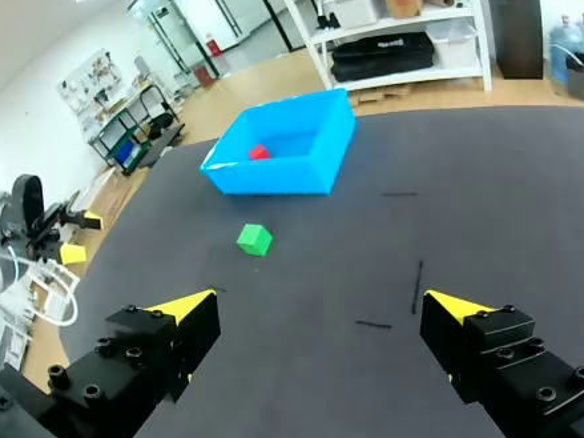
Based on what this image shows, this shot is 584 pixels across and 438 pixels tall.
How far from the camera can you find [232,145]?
0.504 metres

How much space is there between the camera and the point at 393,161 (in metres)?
0.368

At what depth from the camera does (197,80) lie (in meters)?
4.126

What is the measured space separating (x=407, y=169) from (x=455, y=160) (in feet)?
0.219

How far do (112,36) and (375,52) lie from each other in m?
4.374

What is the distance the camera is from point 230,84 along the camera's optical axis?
3559 millimetres

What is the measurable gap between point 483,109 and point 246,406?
51.5 centimetres

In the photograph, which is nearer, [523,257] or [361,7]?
[523,257]

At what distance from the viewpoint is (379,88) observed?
174.5 cm

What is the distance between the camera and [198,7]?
10.276ft

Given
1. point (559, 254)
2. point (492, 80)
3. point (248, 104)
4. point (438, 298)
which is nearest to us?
point (438, 298)

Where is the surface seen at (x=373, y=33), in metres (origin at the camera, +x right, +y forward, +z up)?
(0.565, 1.699, 1.371)

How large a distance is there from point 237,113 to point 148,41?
2.921 meters

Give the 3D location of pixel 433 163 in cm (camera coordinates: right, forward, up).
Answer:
(18.3, 33.1, 7.2)

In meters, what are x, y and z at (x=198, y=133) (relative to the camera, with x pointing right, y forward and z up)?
(-1.037, 2.870, 0.904)

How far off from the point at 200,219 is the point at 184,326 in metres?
0.450

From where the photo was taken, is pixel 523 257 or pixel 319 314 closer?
pixel 523 257

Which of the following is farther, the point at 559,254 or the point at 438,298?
the point at 559,254

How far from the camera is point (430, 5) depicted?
45.46 inches

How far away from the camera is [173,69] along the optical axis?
4.056 meters

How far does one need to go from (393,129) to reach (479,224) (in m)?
0.219

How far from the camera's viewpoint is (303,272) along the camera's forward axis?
1.084ft

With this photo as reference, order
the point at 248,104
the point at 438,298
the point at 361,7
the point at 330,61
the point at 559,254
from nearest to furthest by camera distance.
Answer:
the point at 438,298 → the point at 559,254 → the point at 361,7 → the point at 330,61 → the point at 248,104
